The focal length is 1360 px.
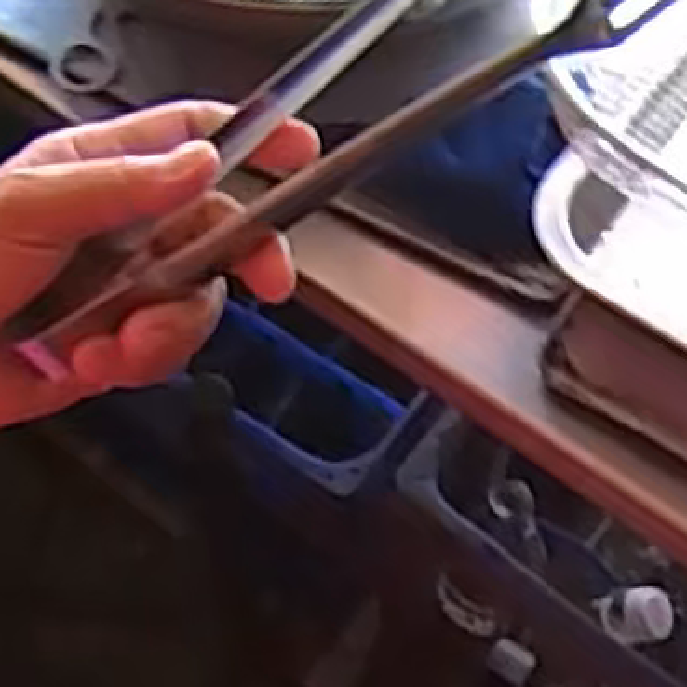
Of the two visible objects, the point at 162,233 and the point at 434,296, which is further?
the point at 434,296

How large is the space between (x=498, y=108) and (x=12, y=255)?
27.5cm

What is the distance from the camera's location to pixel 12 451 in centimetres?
121.9

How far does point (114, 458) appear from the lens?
1.233 metres

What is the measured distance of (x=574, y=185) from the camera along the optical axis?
557 millimetres

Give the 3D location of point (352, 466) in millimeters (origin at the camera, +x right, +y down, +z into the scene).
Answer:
(5, 73, 833)

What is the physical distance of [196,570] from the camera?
4.082 ft

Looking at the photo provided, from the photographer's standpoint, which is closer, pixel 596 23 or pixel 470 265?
pixel 596 23

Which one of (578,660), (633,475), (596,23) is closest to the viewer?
(596,23)

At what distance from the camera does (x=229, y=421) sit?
82.7 centimetres

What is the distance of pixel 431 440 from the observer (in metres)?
0.819

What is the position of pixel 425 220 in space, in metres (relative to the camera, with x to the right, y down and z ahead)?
(0.036, -0.054, 0.589)

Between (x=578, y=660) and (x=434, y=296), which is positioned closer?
(x=434, y=296)

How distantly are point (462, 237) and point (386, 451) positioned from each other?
27.1 centimetres

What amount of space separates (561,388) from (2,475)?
2.534 ft

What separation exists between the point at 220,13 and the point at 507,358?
21.5cm

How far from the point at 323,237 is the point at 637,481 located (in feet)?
0.542

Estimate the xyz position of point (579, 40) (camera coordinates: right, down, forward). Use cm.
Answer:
(6.7, -8.6, 37.8)

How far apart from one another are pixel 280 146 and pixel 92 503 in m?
0.893

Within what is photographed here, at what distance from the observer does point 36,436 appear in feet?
4.015

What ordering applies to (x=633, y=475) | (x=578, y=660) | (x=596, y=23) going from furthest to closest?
(x=578, y=660), (x=633, y=475), (x=596, y=23)

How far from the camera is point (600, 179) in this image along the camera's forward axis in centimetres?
56.9

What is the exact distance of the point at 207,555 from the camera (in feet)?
4.086
